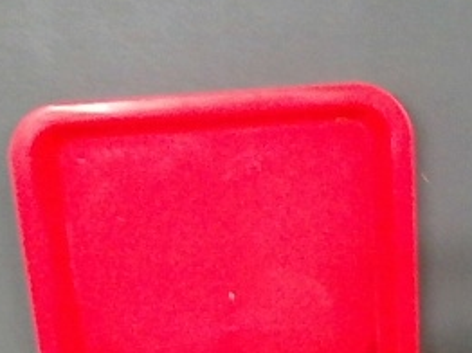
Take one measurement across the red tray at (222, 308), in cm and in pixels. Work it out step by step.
Physical span ≈ 26.5 cm
Opposite edges: (36, 334), (417, 310)
Apparent span = √((417 − 36)² + (334 − 310)²) = 382 px
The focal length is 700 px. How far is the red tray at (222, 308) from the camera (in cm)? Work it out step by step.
Distance = focal length × physical span ÷ apparent span = 700 × 26.5 ÷ 382 = 48.6 cm
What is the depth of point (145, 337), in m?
0.510
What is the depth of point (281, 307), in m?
0.502
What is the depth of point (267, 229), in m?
0.489
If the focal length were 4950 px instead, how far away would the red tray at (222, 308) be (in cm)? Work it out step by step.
Distance = focal length × physical span ÷ apparent span = 4950 × 26.5 ÷ 382 = 343.4 cm
